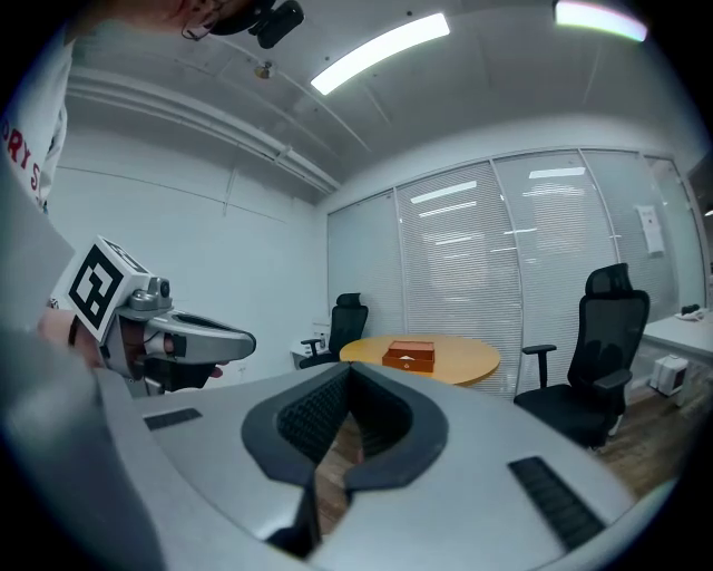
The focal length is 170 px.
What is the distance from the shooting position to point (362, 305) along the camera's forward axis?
6.580 feet

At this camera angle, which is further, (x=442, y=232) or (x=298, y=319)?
(x=298, y=319)

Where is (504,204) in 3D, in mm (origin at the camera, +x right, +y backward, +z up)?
(1368, -1186, 722)

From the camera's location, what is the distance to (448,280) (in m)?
1.475

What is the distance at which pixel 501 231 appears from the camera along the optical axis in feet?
3.959

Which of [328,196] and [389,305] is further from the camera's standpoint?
[328,196]

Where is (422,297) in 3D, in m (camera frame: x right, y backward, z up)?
(0.656, -1.607, -0.148)

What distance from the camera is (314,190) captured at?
2601 mm

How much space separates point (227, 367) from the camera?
4.573 ft

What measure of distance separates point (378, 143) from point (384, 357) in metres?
2.705

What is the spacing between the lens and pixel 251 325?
166.9 centimetres

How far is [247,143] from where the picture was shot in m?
1.291

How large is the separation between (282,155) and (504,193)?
7.679ft

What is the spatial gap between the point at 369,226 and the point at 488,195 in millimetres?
1354

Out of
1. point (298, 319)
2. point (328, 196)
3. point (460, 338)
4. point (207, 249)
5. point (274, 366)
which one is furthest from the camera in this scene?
point (328, 196)

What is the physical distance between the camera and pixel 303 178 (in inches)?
81.70

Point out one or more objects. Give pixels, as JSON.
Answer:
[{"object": "box", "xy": [411, 358]}]

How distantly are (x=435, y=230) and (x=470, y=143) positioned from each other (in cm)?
115.4
